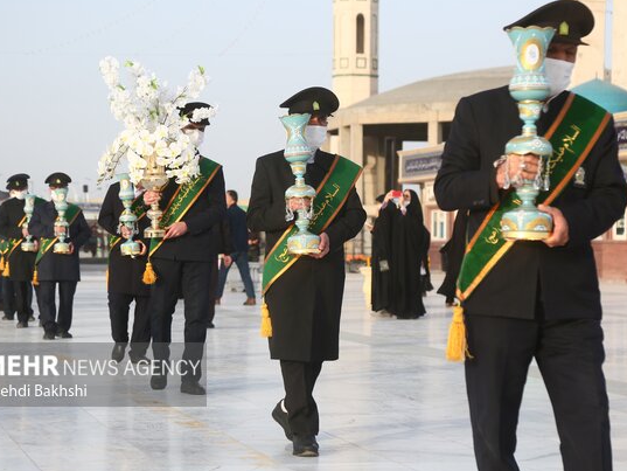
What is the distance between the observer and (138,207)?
31.2 feet

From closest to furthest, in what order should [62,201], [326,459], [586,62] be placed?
[326,459], [62,201], [586,62]

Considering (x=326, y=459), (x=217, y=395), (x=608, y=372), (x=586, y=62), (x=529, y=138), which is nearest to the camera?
(x=529, y=138)

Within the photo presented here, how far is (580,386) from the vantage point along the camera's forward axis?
430cm

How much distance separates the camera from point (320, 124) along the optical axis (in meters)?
6.93

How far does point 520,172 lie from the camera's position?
13.7 feet

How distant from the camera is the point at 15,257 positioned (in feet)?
48.7

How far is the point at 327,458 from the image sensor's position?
6.47 m

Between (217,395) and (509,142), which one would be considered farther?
(217,395)

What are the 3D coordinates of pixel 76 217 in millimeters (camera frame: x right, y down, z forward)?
(-2345, -173, 13805)

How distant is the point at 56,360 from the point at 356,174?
4.58 metres

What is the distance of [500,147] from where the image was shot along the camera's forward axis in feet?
14.7

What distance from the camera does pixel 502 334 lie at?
4.37 meters

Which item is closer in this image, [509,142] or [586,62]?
[509,142]

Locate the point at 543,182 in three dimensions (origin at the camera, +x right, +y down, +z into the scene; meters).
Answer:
(0.70, -0.16, 4.25)

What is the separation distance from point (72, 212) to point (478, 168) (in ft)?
31.8

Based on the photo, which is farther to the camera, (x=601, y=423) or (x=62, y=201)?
(x=62, y=201)

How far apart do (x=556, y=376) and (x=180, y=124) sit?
493 centimetres

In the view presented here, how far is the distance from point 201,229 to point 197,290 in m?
0.38

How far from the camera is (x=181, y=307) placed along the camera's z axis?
63.2ft

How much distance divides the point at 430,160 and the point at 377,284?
2709cm

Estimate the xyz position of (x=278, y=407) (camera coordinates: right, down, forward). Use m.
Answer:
(-0.18, 0.87, 7.06)

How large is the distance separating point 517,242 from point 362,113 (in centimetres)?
5534
